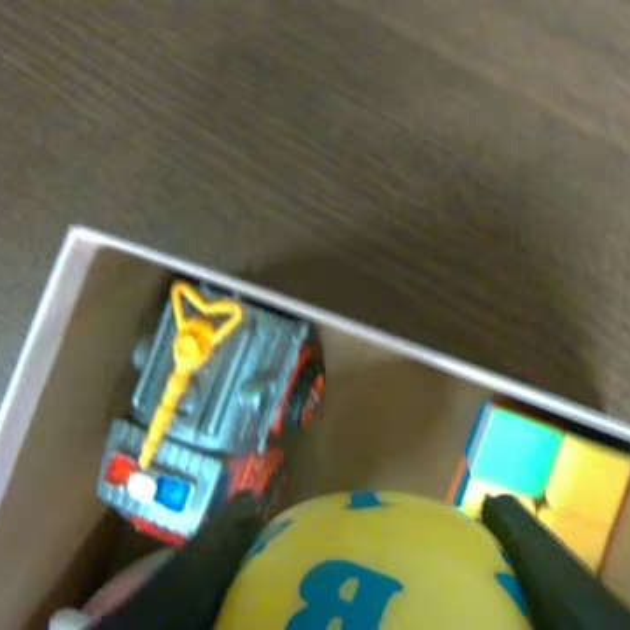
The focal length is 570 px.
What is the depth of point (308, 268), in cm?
25.8
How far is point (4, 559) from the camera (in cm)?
17.8
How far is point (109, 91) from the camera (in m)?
0.277
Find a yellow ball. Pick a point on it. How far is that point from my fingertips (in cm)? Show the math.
Where the fingertips would meet: pixel (375, 521), depth ≈ 9.5 cm
Yellow ball: pixel (368, 559), depth ≈ 6.5 cm
Forward = object depth - fingertip depth = 6.5 - 9.5 = -3.0 cm
Right of the fingertips ≈ -0.1 cm
Down from the fingertips ≈ -0.7 cm
Distance = √(forward² + right² + down²) = √((-3.0)² + (-0.1)² + (-0.7)²) = 3.1 cm
